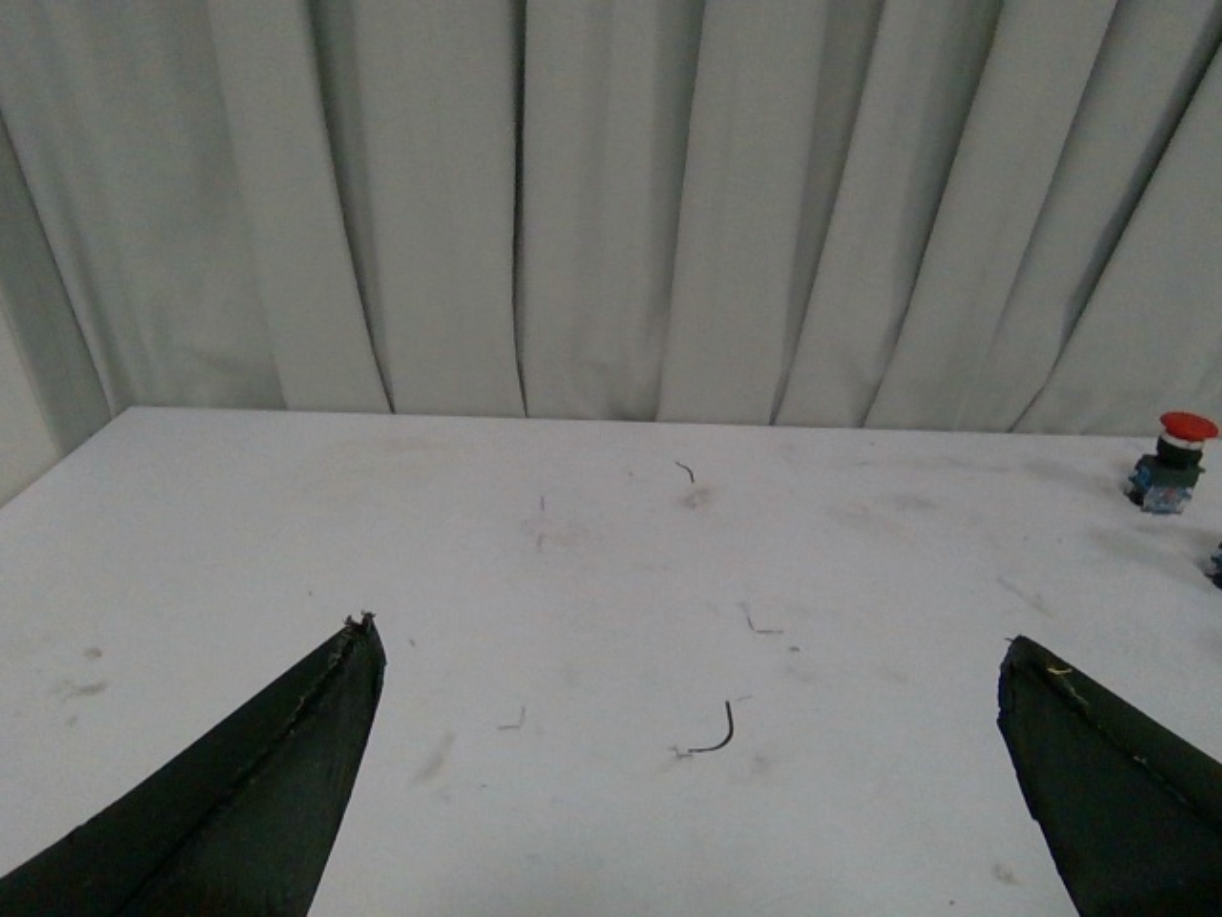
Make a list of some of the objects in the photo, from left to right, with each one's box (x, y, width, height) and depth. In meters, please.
gray curtain: [0, 0, 1222, 491]; 0.567 m
red emergency stop button: [1161, 411, 59, 32]; 0.576 m

